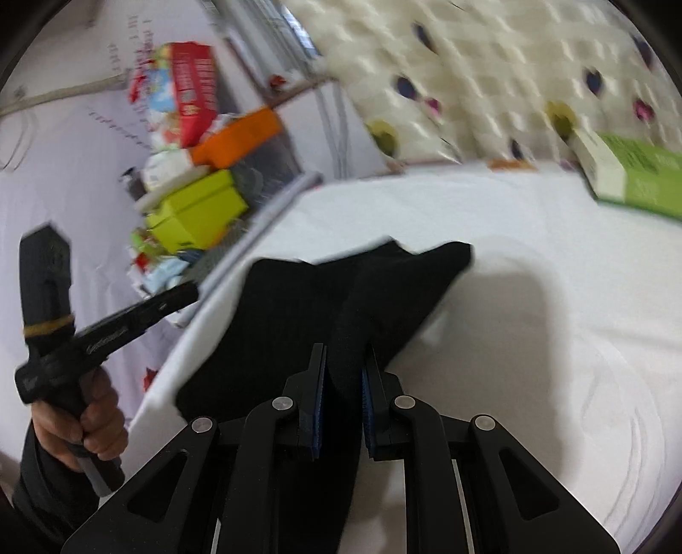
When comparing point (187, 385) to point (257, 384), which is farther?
point (187, 385)

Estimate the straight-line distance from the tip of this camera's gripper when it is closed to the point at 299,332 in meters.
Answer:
0.069

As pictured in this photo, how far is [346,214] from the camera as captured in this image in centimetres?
34.6

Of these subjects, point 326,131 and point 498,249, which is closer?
point 498,249

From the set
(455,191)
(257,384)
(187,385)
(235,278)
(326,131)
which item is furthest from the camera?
(326,131)

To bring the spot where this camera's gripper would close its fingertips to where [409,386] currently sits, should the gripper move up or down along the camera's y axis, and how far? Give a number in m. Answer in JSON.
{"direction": "down", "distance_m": 0.027}

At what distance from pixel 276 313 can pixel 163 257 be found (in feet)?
1.387

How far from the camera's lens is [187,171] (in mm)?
406

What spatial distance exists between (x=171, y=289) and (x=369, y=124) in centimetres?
37.0

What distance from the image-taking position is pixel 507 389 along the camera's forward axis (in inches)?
4.80

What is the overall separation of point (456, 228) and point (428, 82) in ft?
0.895

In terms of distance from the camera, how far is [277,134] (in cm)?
55.6

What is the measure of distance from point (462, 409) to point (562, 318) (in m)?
0.094

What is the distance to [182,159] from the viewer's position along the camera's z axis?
0.398 m

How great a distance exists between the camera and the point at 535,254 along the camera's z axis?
6.77 inches

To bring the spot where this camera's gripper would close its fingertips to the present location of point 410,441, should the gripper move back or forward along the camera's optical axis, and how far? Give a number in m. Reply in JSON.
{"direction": "back", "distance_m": 0.068}

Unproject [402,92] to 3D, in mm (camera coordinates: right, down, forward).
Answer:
(91, -276, 293)

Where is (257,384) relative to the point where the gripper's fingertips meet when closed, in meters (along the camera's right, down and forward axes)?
(-0.062, 0.036, 0.049)

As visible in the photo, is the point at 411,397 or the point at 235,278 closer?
the point at 411,397

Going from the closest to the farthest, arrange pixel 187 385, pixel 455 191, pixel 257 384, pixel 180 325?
pixel 257 384, pixel 187 385, pixel 455 191, pixel 180 325

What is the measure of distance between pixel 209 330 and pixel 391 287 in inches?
9.86

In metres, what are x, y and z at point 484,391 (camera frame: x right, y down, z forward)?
(0.085, 0.062, 0.129)

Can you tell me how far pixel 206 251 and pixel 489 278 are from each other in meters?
0.455

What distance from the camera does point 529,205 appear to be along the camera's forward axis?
21.1 centimetres

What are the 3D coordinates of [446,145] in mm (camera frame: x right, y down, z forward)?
(168, -219, 344)

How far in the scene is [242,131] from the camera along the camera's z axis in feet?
1.531

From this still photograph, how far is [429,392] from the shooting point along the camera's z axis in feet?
0.475
